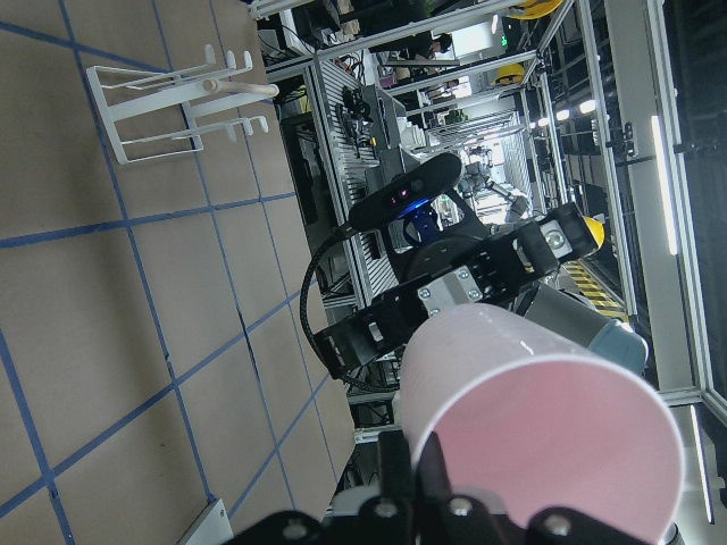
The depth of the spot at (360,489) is 5.3 inches.
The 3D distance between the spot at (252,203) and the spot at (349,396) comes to 28.4 inches.
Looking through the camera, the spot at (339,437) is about 54.8 inches away.
